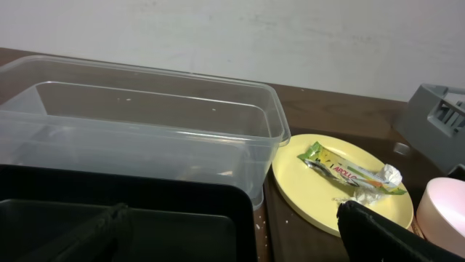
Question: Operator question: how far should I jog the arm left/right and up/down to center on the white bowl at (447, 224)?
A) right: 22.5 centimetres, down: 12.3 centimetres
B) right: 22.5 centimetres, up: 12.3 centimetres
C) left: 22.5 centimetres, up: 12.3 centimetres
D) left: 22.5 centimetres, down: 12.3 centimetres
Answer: A

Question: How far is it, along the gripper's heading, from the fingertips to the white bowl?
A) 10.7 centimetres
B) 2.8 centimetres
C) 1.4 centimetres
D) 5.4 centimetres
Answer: A

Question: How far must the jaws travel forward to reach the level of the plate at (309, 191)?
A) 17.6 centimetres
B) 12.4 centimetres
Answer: A

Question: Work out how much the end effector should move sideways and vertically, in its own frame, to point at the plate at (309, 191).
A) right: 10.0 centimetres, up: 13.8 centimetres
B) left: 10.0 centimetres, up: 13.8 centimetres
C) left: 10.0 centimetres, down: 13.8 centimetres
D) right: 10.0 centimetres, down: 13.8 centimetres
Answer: D

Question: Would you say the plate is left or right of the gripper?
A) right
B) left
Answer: A

